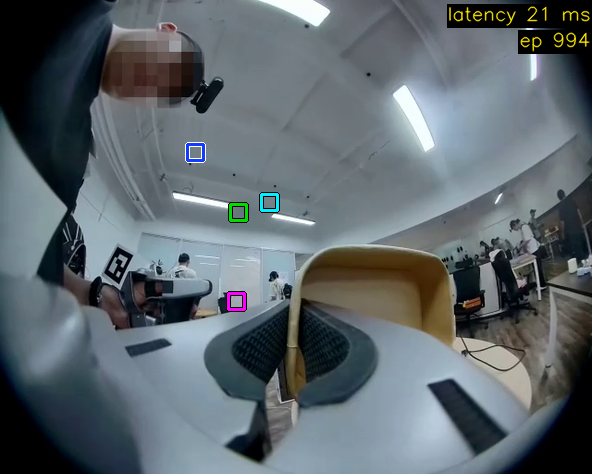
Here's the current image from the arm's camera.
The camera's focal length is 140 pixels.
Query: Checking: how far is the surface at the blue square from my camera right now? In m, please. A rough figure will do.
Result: 2.4 m
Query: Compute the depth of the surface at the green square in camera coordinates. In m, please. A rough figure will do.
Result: 4.2 m
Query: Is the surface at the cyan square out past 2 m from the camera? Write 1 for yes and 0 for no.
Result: 1
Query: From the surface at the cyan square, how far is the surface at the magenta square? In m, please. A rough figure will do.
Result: 3.0 m
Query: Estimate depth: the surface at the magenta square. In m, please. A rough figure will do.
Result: 3.4 m
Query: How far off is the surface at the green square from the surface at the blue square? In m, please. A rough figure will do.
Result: 2.1 m
